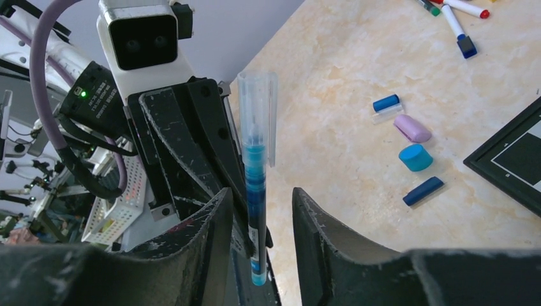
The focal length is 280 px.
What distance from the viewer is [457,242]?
252 millimetres

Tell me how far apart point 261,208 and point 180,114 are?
0.089 meters

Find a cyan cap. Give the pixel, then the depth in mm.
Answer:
(415,157), 287 mm

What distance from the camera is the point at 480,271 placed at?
33mm

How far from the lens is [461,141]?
11.34 inches

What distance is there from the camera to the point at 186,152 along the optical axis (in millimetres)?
175

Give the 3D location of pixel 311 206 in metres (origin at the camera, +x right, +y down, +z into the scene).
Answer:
(0.016, 0.021, 0.111)

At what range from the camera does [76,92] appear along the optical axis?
0.226m

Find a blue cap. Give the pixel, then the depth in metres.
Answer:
(386, 102), 0.363 metres

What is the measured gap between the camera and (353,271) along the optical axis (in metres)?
0.047

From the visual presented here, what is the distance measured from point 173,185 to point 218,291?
4.35 inches

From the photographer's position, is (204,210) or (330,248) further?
(204,210)

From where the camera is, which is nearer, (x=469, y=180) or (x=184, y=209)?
(x=184, y=209)

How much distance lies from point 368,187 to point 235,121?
408mm

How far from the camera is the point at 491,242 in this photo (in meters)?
0.235

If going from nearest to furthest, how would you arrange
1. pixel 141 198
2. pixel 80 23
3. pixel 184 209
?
1. pixel 184 209
2. pixel 80 23
3. pixel 141 198

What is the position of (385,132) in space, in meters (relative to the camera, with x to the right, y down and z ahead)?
(0.150, -0.030, 0.360)

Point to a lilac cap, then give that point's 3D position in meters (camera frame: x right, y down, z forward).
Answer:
(412,127), at (0.161, -0.031, 0.312)

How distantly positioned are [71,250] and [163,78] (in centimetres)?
17.9

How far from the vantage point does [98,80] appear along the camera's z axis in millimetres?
233

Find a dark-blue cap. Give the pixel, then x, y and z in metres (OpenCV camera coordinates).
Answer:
(423, 190), at (0.159, 0.037, 0.284)
